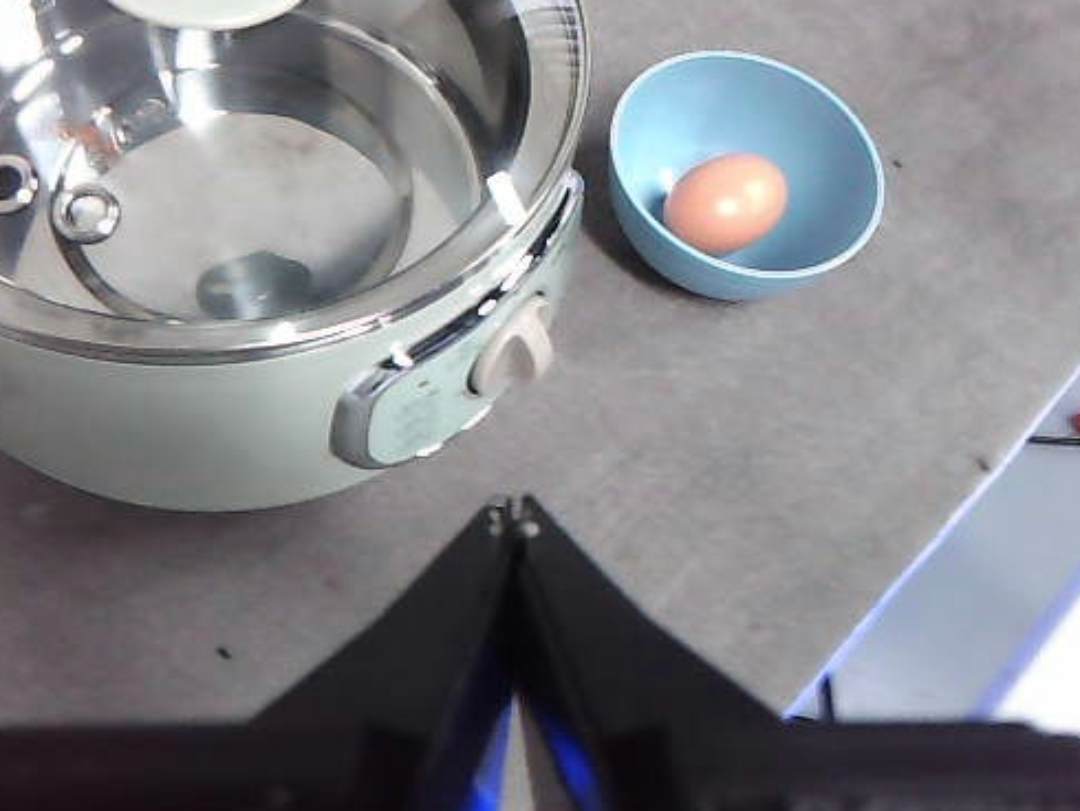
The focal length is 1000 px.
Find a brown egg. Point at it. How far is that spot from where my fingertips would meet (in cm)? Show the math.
Where the fingertips would meet: pixel (511, 529), depth: about 13.3 cm
Brown egg: pixel (724, 206), depth: about 42.0 cm
Ahead = object depth - fingertip depth = 42.0 - 13.3 = 28.7 cm
Right of the fingertips: about 8.9 cm
Down from the fingertips: about -7.8 cm
Straight-line distance = sqrt(ahead^2 + right^2 + down^2) = sqrt(28.7^2 + 8.9^2 + (-7.8)^2) = 31.0 cm
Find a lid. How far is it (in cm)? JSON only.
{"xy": [115, 177], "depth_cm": 39.6}
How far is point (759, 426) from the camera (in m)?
0.425
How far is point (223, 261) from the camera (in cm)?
38.6
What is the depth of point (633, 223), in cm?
42.0
